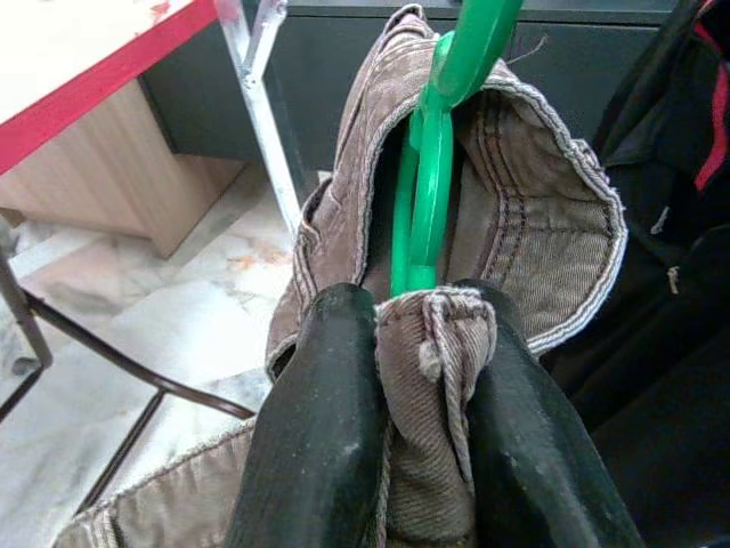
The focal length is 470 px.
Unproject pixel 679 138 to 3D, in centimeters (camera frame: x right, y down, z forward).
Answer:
(19.9, -8.7, 29.4)

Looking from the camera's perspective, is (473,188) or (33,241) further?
(33,241)

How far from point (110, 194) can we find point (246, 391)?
520 mm

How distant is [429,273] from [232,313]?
0.945m

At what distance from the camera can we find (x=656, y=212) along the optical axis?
0.330 metres

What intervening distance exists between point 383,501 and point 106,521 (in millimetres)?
66

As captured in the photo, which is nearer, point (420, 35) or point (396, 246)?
point (396, 246)

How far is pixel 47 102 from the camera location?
10.36 inches

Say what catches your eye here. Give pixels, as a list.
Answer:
- green hanger [432, 171]

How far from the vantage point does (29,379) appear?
78.1 cm

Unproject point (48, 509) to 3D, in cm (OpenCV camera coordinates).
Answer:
(-52.4, 38.5, 75.0)

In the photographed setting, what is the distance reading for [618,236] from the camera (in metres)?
0.090

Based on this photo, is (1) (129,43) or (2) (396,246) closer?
(2) (396,246)

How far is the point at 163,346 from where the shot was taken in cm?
94.2

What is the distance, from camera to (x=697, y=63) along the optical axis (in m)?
0.270

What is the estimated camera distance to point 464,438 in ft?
0.194

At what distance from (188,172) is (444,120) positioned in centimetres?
113.5

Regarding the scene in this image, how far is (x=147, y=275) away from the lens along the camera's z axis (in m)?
1.078
